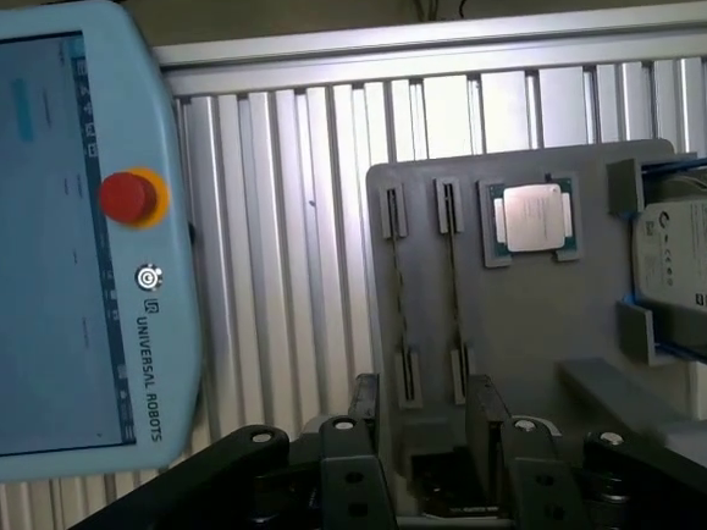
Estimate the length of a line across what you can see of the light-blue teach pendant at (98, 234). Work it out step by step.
True size ≈ 29.6 cm
Opposite edges: (98, 0), (98, 473)
Size in pixels = 473 − 0 = 473 px
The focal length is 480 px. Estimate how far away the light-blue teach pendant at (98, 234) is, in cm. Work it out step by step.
Distance from the camera = focal length × true size / size in pixels = 480 × 29.6 / 473 = 30.0 cm
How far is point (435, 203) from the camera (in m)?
0.323
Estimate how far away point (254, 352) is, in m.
0.338
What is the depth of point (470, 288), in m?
0.325
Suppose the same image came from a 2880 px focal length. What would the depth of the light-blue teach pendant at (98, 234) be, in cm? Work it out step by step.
Distance from the camera = focal length × true size / size in pixels = 2880 × 29.6 / 473 = 180.2 cm
